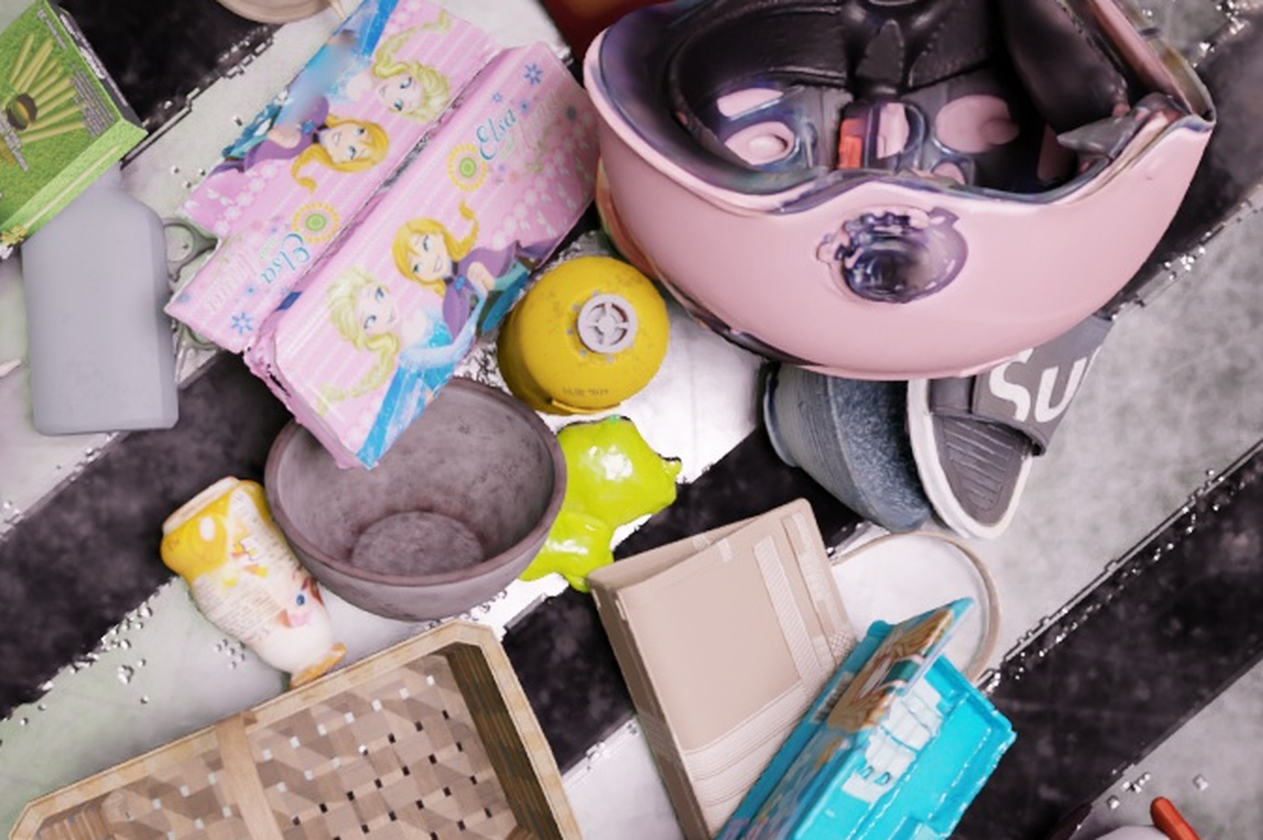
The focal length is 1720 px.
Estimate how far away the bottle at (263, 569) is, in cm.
86.6
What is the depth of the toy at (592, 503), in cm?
88.7
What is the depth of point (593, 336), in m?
0.783
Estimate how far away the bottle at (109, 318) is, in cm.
86.6
